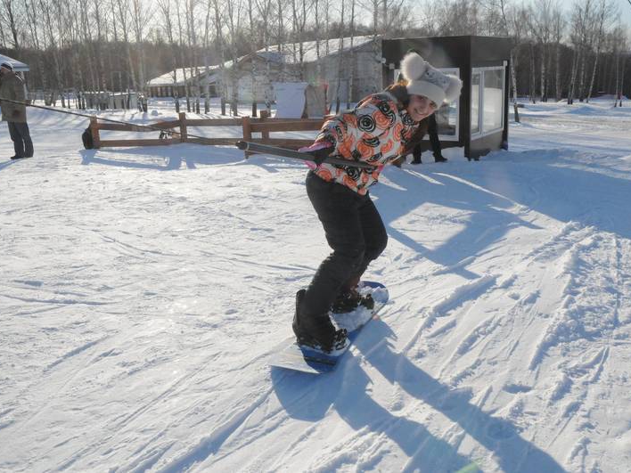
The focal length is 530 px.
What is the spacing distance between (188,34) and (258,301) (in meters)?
31.1

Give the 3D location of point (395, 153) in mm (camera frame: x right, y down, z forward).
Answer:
(436, -453, 2908)

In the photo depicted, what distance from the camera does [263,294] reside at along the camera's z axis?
4035 mm

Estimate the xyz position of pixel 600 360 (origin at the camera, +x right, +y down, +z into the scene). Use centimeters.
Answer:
(154, 67, 284)

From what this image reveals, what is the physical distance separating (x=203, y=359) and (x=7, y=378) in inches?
40.3

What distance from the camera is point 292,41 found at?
108 ft

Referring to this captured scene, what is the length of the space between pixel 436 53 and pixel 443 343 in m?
8.70

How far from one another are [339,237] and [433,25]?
43.9 meters

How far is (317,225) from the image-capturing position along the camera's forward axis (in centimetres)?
595

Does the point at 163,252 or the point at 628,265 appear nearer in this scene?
the point at 628,265

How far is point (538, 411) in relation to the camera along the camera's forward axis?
2428 mm

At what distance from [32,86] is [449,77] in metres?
56.4

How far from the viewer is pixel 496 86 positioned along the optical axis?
1191 cm

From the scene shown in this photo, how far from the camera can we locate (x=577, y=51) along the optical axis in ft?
143

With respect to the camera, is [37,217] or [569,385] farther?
[37,217]

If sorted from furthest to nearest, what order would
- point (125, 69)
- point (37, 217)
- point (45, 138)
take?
point (125, 69) > point (45, 138) > point (37, 217)

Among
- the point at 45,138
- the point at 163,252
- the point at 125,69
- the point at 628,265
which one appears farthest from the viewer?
the point at 125,69

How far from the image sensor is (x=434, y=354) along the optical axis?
9.91ft

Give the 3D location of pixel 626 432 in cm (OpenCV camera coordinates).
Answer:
(133, 84, 224)

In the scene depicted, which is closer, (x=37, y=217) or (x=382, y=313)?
(x=382, y=313)

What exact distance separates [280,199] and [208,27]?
27816 millimetres

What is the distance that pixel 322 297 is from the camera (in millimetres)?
2830

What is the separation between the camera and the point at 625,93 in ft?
168
